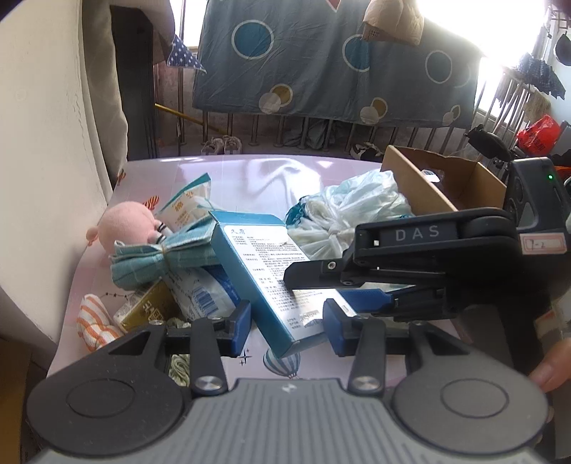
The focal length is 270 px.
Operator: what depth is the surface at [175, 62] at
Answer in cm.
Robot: 63.3
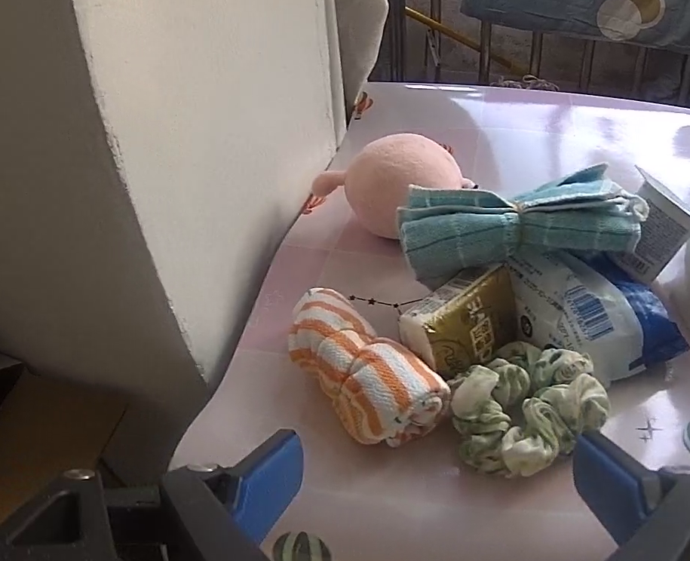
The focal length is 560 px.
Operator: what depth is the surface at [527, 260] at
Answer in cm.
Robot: 33.5
